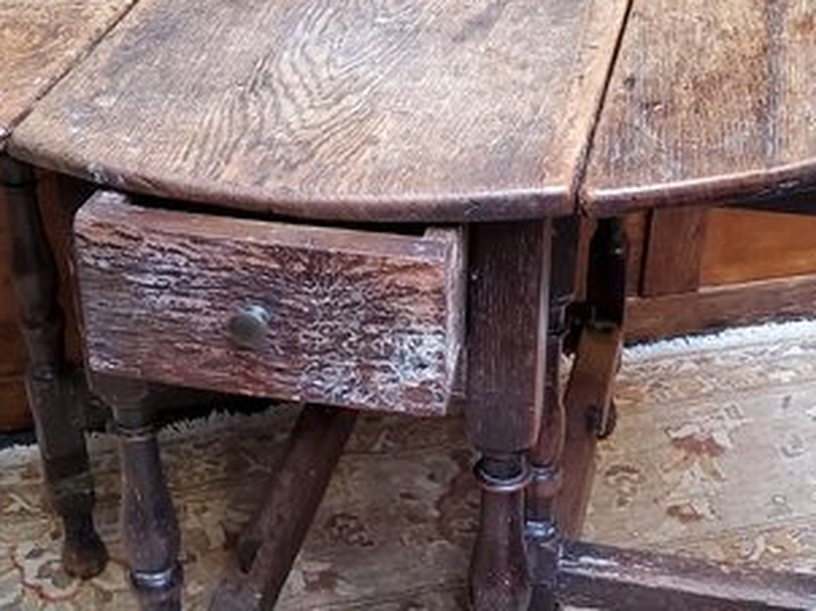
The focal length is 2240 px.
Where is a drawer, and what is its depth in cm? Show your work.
Location: (271, 306)
Edge pixels: (77, 277), (463, 333)
Apparent size = sqrt((463 - 77)**2 + (333 - 277)**2) = 390 px
Real size ~ 28.5 cm
Depth = focal length * real size / apparent size = 2240 * 28.5 / 390 = 163.7 cm
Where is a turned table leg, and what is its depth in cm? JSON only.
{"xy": [498, 552], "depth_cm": 185.7}
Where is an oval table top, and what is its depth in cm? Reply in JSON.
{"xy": [433, 6], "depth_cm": 184.2}
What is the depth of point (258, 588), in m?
2.243
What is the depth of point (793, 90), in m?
1.718
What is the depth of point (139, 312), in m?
1.681
